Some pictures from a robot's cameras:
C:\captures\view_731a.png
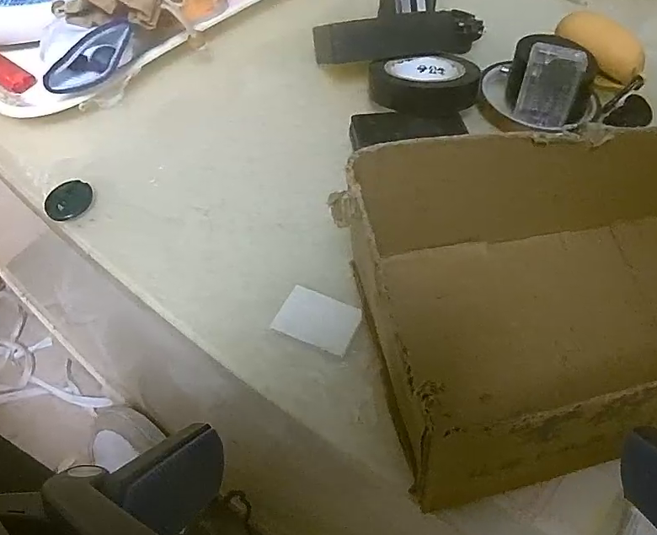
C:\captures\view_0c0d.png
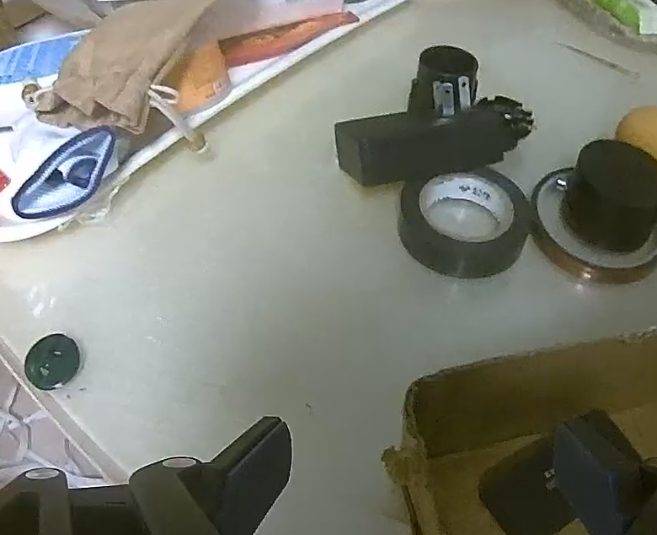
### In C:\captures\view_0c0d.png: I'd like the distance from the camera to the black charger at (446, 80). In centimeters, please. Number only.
36.6

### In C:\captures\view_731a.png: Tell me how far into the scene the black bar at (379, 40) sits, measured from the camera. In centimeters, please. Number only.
39.2

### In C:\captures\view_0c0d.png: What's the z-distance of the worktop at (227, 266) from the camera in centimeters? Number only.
33.1

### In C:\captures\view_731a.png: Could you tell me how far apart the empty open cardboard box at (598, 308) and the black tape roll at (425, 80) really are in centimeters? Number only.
19.4

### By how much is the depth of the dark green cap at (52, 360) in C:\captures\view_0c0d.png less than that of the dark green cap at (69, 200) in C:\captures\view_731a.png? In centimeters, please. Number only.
5.9

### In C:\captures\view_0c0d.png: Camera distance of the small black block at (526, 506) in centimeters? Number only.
22.5

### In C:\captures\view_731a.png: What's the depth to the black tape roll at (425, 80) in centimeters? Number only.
40.0

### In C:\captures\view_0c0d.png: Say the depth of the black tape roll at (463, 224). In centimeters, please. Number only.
35.0

